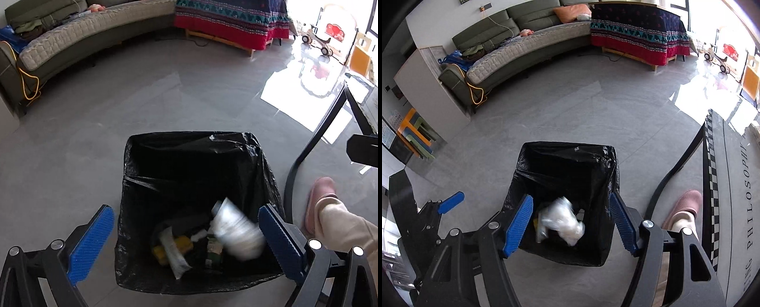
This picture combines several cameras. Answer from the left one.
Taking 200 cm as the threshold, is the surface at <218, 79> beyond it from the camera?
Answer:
No
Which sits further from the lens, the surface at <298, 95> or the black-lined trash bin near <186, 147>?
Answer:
The surface at <298, 95>
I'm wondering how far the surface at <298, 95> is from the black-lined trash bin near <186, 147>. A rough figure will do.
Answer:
Approximately 99 cm
